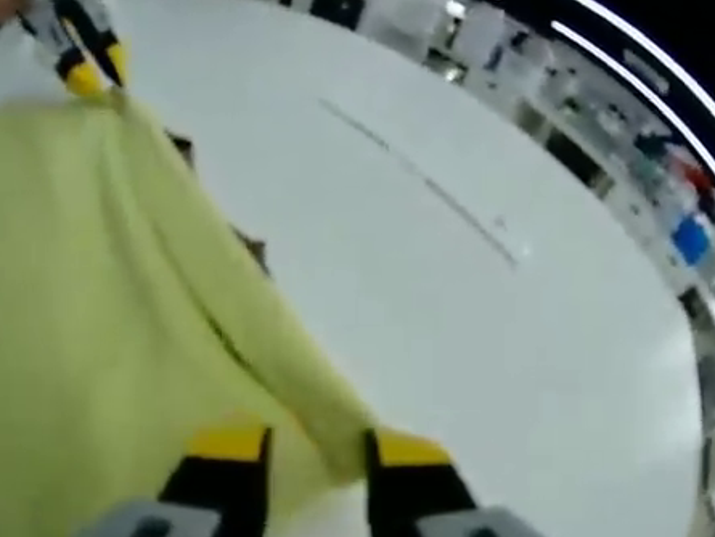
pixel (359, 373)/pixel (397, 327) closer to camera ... pixel (359, 373)
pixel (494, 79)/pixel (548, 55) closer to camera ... pixel (494, 79)
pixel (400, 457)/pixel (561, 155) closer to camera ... pixel (400, 457)
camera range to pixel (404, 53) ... 2.42 m
